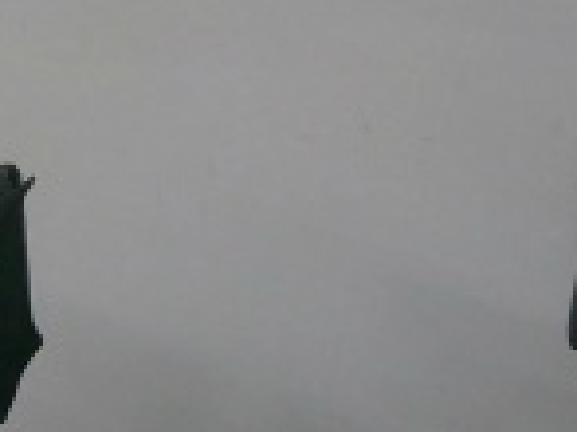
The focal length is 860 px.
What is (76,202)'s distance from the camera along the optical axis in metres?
0.18

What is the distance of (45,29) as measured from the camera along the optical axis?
223 millimetres

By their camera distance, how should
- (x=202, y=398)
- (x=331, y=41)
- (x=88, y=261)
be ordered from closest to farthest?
(x=202, y=398), (x=88, y=261), (x=331, y=41)

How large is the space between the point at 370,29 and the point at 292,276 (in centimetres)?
8.0

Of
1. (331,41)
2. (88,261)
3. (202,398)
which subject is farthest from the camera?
(331,41)

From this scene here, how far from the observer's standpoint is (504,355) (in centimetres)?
15.0

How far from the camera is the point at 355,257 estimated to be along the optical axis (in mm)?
166

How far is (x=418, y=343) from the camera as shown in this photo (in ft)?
0.50

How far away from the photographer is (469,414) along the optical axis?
0.14 metres

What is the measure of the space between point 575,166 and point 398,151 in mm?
36

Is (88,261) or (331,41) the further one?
(331,41)

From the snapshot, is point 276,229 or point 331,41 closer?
point 276,229

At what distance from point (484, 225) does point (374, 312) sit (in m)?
0.03

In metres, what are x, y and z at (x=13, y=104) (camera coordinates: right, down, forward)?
(-0.067, -0.027, 0.202)

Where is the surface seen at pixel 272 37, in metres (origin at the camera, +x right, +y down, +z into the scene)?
(-0.004, -0.045, 0.215)

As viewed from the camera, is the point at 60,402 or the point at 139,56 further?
the point at 139,56

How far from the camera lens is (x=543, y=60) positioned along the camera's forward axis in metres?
0.20

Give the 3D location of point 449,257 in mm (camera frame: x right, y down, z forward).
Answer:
(30, 8, 165)

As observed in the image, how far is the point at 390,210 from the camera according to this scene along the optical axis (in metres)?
0.17

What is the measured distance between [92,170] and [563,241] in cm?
9.8

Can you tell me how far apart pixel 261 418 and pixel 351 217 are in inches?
1.87

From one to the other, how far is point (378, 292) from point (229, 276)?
0.03 metres

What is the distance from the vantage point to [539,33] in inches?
8.29
